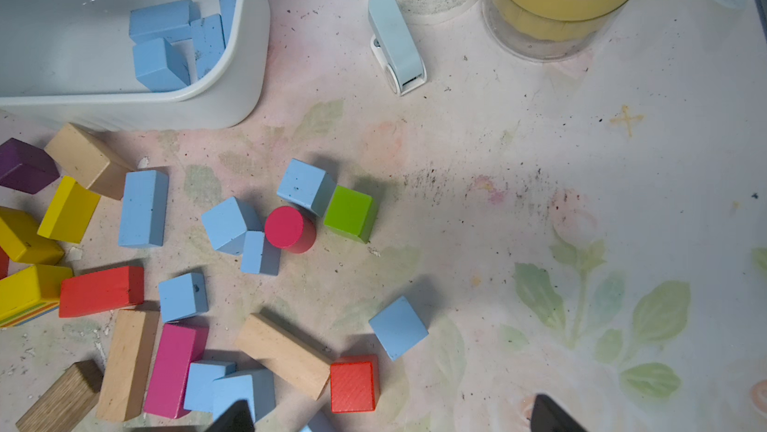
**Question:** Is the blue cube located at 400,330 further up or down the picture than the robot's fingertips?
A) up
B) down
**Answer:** A

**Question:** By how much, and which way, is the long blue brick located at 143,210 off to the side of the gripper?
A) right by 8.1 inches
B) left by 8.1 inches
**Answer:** B

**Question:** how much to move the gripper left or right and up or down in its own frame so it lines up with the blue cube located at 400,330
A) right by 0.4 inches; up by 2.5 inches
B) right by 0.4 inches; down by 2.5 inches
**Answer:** B

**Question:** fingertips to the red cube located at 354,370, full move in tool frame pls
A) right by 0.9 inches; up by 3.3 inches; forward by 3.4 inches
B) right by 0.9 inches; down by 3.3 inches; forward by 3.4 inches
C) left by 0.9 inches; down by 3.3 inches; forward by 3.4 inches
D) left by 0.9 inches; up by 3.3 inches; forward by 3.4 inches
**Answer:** C

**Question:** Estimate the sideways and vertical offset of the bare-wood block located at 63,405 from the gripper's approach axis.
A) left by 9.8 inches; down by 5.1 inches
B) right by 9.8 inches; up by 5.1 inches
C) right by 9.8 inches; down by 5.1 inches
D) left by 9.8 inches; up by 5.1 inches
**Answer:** A

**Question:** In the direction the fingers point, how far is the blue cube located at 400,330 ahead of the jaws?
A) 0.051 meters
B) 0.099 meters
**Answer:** B

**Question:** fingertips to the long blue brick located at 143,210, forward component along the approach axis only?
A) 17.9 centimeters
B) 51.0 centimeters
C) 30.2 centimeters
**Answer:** A

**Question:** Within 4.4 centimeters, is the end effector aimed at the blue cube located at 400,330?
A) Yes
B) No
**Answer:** B

